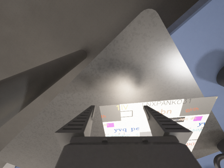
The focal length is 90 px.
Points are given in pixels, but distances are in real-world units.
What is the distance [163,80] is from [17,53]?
120.5 cm

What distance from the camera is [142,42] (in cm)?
12.6

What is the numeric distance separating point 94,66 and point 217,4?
165 mm

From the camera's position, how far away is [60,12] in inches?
28.34

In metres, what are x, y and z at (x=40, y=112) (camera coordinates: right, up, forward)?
(-0.138, -0.056, 0.181)

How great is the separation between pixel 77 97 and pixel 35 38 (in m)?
0.962

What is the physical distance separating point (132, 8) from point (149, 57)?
31.23 inches

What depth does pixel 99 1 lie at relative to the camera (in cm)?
69.2

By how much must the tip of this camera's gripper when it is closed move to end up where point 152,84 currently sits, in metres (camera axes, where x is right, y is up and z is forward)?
(0.057, 0.033, 0.019)

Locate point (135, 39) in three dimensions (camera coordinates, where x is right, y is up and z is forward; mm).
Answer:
(31, 58, 124)

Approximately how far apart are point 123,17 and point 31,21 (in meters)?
0.739

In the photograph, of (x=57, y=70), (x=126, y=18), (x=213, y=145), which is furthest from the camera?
(x=126, y=18)

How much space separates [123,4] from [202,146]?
0.894m

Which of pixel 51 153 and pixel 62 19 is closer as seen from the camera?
pixel 51 153

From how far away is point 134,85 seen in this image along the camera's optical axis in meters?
0.155

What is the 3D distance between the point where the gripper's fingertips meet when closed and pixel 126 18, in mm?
824

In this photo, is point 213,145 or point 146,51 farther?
point 213,145

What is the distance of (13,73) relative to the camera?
37.10 inches

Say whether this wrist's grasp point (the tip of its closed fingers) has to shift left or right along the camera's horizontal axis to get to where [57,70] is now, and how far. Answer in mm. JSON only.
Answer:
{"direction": "left", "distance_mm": 241}

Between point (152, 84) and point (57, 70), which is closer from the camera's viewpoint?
point (152, 84)

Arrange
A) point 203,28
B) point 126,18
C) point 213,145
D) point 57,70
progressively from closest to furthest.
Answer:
1. point 203,28
2. point 213,145
3. point 57,70
4. point 126,18

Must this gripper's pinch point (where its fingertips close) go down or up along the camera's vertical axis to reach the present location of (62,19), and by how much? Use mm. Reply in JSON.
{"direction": "up", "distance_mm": 543}

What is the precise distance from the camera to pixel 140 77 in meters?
0.148

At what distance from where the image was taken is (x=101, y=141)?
0.257 ft

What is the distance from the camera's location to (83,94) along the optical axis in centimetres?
16.2

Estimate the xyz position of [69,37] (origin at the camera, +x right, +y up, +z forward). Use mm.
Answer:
(-358, 398, 797)

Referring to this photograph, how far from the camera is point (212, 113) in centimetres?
18.2
